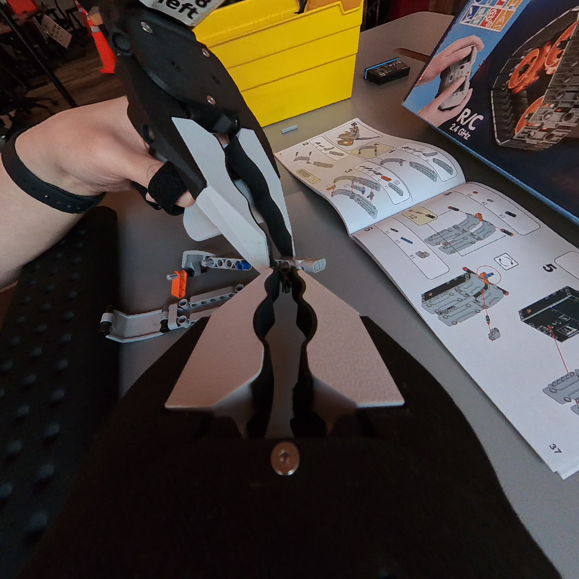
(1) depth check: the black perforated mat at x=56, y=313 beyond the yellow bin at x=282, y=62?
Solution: No
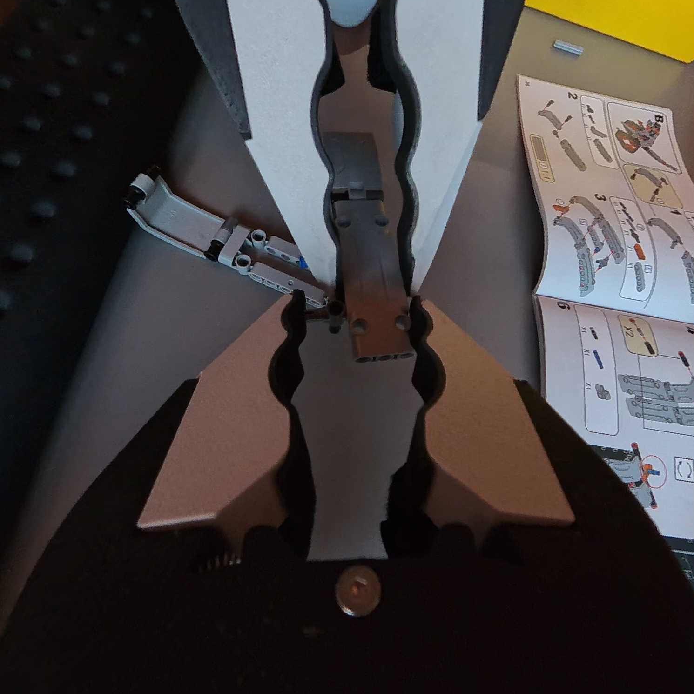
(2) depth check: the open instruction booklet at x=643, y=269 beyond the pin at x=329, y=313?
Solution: Yes
